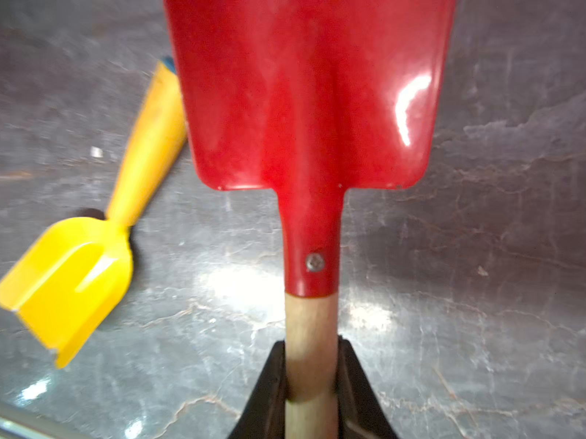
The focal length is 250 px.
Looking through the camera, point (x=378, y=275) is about 5.7 in away.
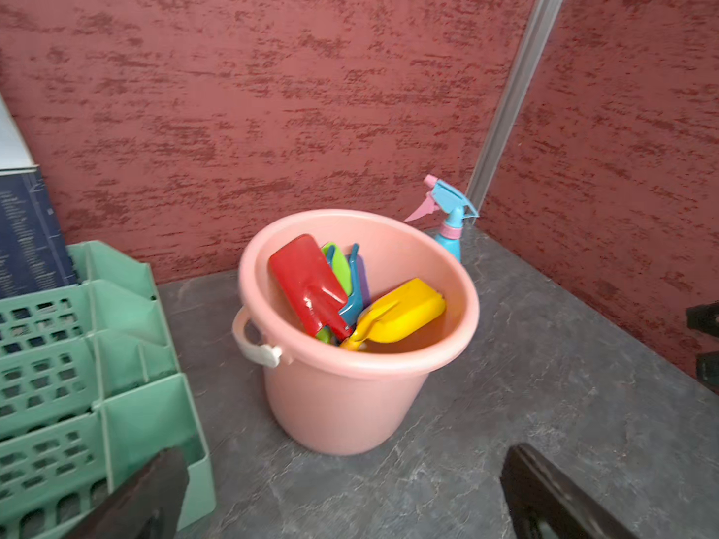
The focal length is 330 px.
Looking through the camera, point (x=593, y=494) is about 14.9 in away.
